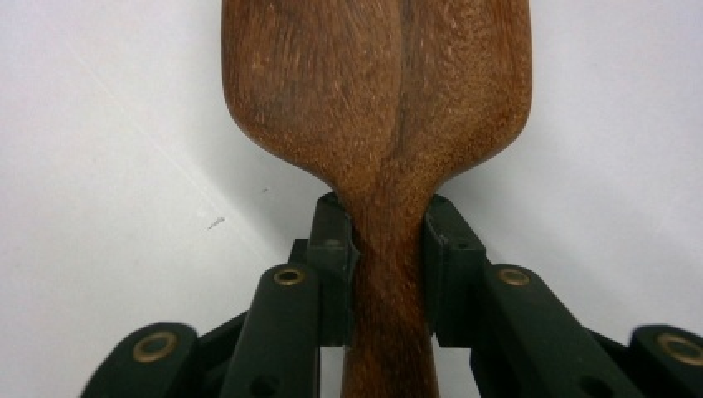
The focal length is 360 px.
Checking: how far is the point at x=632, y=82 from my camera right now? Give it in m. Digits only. 0.128
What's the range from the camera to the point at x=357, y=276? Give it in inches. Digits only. 2.8
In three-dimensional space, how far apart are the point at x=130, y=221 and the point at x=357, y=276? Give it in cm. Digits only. 8.1
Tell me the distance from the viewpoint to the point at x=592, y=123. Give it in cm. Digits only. 12.4
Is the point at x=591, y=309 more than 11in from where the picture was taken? No.
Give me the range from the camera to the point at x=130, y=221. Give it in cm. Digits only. 11.1
